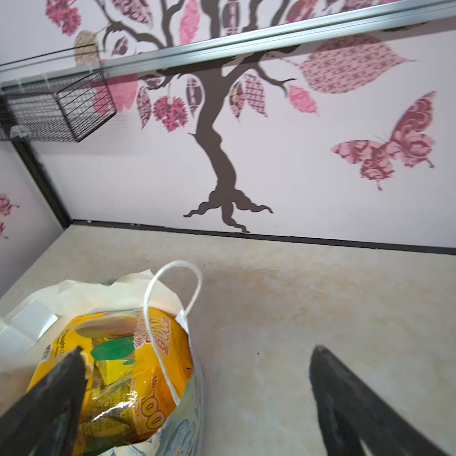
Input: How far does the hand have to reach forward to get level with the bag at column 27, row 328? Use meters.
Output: The bag at column 27, row 328: 0.152 m.
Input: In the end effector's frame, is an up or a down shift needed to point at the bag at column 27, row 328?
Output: Shift down.
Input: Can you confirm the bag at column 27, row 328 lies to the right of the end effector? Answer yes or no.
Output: no
